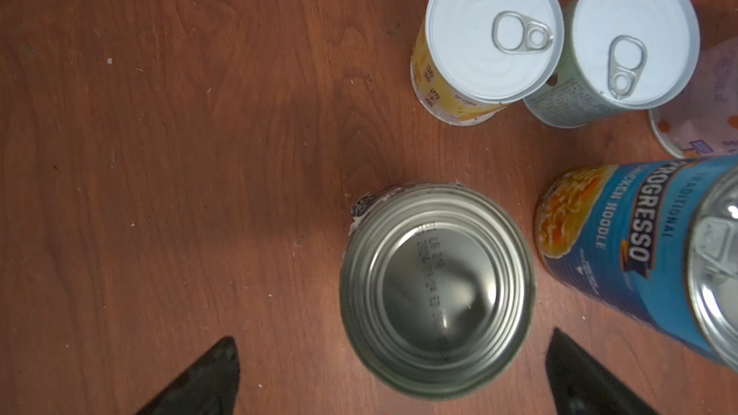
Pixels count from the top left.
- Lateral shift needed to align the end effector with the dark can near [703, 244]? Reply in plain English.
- 11.9 centimetres to the right, approximately.
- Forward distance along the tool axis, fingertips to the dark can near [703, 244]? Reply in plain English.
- About 3.2 centimetres.
